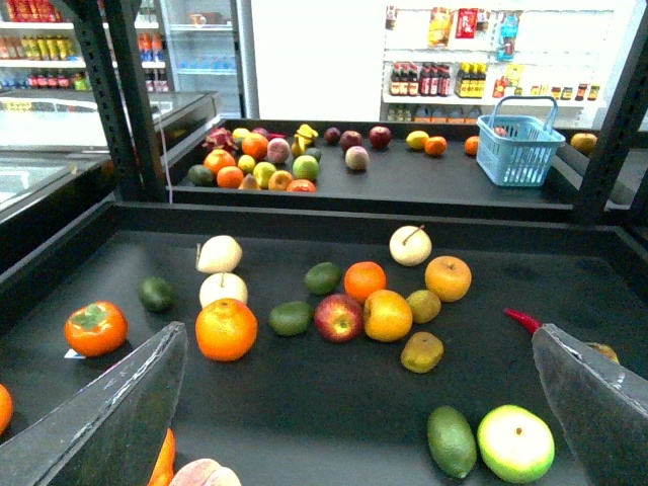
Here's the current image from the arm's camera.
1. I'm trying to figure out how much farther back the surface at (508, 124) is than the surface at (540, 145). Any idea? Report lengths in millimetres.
264 millimetres
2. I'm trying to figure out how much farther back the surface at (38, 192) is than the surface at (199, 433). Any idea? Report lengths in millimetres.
349 millimetres
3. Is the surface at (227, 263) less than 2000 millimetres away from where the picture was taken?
yes
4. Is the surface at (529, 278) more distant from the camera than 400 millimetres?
yes
